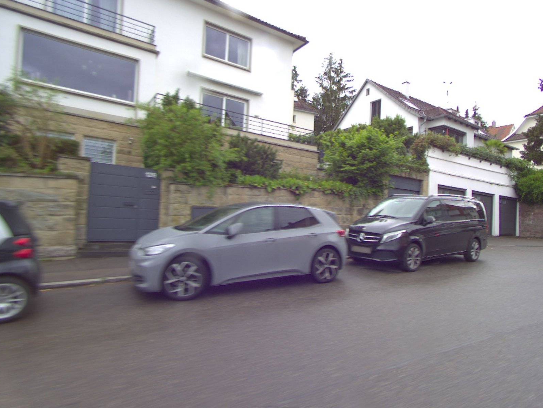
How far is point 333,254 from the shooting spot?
6.78 meters

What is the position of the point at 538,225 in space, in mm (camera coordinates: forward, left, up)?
(19325, -16203, -1278)

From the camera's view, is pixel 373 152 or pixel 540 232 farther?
pixel 540 232

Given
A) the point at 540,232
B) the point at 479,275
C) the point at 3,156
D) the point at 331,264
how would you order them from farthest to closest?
the point at 540,232 > the point at 3,156 > the point at 479,275 > the point at 331,264

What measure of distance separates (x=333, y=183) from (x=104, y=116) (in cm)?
909

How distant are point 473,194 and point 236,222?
57.0 feet

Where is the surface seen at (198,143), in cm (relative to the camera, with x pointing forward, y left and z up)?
(1002, 213, 170)

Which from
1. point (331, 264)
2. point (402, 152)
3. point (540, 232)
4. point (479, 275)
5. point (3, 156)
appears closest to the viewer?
point (331, 264)

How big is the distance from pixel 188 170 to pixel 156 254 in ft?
17.1

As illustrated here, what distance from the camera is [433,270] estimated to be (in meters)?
7.79

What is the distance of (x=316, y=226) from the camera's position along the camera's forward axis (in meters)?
6.66

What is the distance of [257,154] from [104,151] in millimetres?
6155

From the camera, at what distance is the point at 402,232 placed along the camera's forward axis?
25.6 feet

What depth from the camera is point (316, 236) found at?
6.60m

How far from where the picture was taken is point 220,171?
10.6m

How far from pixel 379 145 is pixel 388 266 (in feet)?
20.7

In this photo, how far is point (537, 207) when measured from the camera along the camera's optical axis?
19.8m

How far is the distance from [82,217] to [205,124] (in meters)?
4.09

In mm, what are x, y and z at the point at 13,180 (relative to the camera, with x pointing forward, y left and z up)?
(7797, 5731, 503)

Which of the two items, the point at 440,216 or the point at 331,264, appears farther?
the point at 440,216

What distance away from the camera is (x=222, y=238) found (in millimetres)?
5697

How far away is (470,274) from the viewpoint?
24.2 ft

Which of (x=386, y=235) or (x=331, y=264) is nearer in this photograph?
(x=331, y=264)
